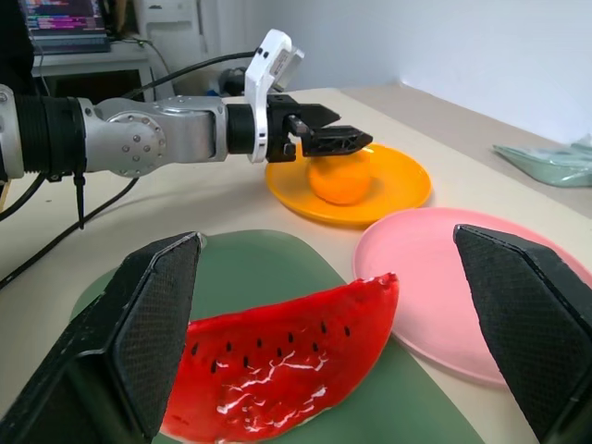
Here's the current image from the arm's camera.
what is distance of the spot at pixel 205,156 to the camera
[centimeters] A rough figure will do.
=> Measured from the camera, the spot at pixel 205,156 is 34 centimeters away.
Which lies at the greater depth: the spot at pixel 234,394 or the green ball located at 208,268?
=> I don't see a green ball.
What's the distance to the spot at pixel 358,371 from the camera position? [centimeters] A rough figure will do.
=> Along the camera's viewing axis, the spot at pixel 358,371 is 21 centimeters out.
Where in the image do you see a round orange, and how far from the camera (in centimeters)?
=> 340,180, 39 centimeters
